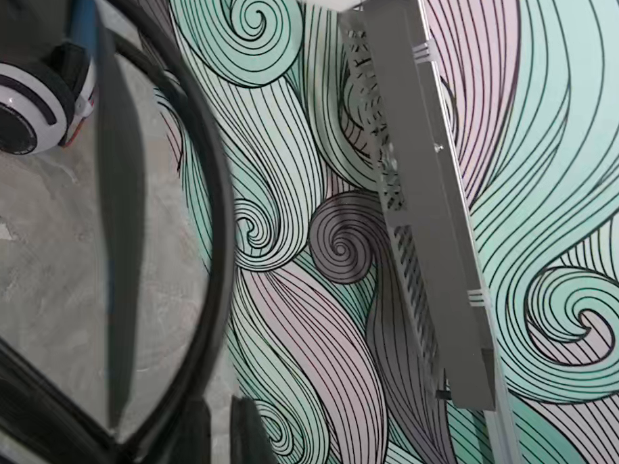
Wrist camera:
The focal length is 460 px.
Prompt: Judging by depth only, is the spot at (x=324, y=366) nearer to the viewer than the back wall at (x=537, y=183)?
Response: No

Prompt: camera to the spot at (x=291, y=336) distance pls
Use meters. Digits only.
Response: 0.762

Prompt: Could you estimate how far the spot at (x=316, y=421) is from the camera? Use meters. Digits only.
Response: 0.796

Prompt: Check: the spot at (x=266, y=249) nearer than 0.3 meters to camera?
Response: No

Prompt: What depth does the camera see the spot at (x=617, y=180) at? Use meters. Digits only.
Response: 0.558

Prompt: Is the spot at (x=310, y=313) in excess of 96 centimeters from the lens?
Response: No

